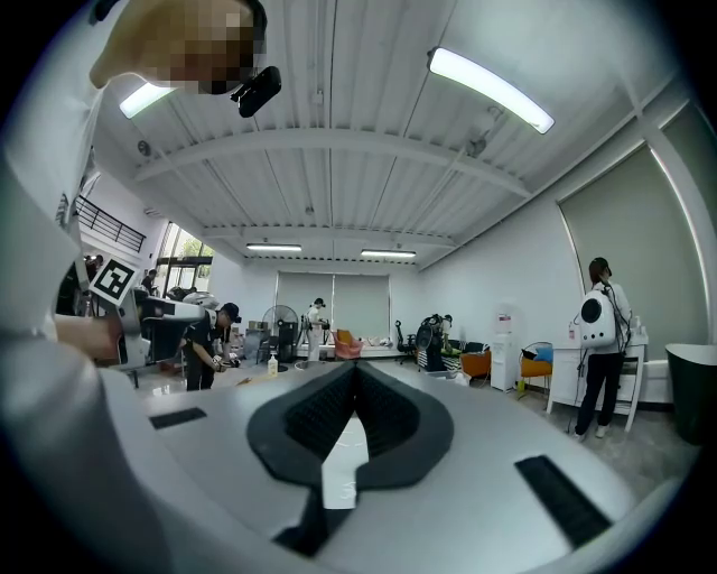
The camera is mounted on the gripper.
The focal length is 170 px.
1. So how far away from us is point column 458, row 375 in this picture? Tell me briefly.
The depth is 217 centimeters.
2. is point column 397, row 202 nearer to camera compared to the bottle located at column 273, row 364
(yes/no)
no
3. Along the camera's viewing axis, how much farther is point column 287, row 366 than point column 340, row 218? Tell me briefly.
My estimate is 61 centimeters.
